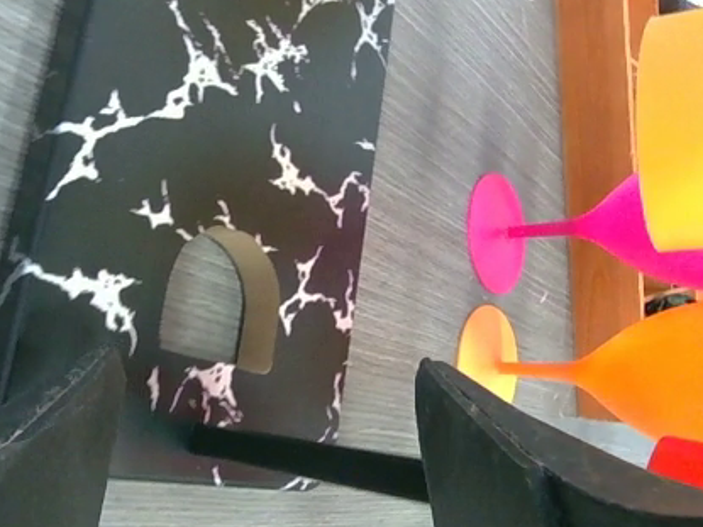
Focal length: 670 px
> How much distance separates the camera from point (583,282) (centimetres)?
51 centimetres
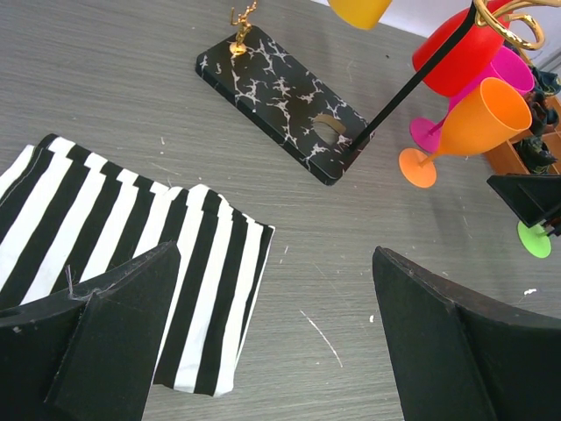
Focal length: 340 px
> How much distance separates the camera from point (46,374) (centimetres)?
6 centimetres
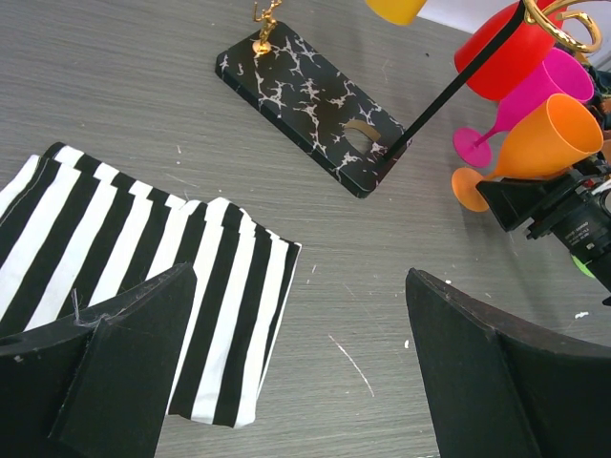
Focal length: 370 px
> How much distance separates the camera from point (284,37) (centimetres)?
52 centimetres
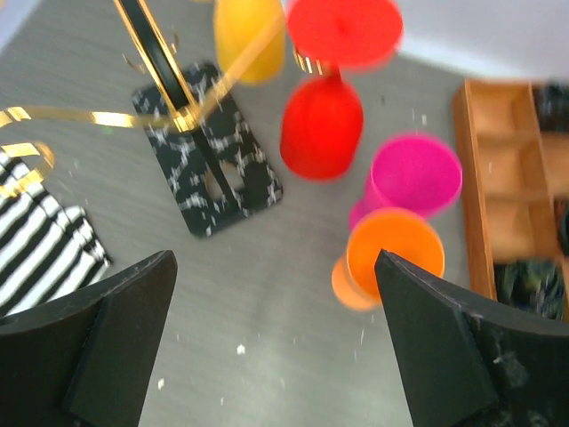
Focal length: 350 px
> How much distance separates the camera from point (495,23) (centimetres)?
49 centimetres
